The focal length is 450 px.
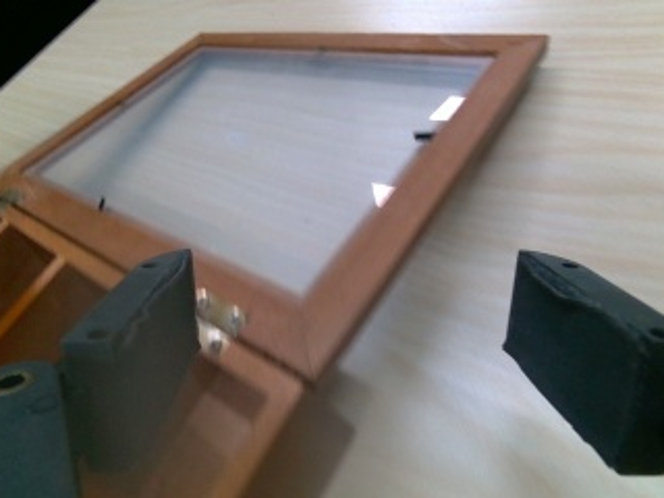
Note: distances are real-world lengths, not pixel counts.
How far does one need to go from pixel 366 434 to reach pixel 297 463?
0.03 m

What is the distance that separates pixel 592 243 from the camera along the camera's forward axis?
167 millimetres

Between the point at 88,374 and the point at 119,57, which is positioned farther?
the point at 119,57

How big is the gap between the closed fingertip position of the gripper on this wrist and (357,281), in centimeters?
3.7

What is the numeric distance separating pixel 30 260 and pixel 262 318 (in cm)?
15.1

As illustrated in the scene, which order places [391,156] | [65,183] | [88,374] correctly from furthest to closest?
[65,183], [391,156], [88,374]

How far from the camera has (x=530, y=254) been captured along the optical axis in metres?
0.09

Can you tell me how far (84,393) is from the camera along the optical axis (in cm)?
6.4

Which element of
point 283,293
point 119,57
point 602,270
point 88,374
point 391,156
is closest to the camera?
point 88,374

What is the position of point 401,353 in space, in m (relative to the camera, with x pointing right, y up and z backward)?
(0.025, -0.039, -0.167)

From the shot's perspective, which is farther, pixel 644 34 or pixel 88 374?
pixel 644 34

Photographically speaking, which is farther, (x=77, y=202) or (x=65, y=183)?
(x=65, y=183)

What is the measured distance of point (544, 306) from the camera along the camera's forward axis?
0.281 ft

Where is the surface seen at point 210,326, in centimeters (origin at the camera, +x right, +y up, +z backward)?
(-3.9, -2.5, -14.4)

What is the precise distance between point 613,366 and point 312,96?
0.24m

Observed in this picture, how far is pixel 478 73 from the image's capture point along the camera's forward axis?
236 millimetres

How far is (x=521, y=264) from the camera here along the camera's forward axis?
3.60 inches

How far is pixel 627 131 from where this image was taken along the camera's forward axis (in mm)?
187

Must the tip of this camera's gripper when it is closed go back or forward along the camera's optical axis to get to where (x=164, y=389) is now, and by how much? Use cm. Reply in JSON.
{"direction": "back", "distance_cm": 3.1}

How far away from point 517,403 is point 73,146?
0.36 metres

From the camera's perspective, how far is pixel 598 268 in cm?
16.1

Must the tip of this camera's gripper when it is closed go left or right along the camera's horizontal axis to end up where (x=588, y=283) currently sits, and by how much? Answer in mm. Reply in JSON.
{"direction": "right", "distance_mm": 41}

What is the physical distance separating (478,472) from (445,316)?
5.3 cm

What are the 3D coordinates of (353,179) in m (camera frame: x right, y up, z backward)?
(0.010, 0.034, -0.224)

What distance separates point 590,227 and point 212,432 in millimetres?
158

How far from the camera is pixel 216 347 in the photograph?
0.14 m

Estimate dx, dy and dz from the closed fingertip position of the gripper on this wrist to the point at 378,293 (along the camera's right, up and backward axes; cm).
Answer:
(1.1, -0.6, -3.6)
